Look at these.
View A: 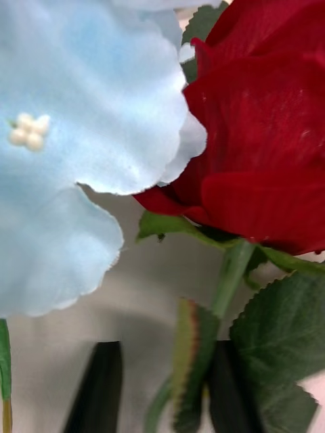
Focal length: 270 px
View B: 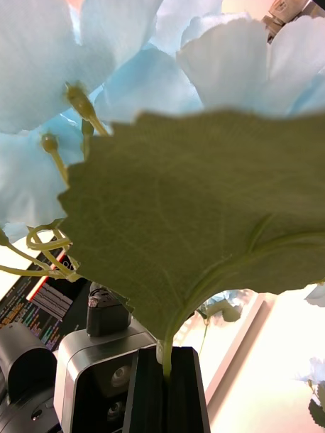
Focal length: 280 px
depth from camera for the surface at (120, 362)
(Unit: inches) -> roughly 4.5 inches
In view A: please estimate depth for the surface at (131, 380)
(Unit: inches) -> roughly 4.1 inches
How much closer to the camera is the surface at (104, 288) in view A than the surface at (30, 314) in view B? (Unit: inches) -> 64.2 inches
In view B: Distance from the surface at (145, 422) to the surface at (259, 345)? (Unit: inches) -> roughly 22.3 inches
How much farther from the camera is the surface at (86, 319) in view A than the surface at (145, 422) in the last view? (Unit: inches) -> 1.2 inches
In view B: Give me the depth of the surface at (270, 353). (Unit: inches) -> roughly 20.8 inches
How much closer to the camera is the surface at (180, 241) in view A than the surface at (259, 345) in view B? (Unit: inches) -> 17.9 inches
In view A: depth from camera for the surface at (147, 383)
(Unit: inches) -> roughly 4.1 inches
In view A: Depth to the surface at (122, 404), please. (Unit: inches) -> roughly 4.0 inches
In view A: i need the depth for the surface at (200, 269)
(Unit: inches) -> roughly 4.3 inches
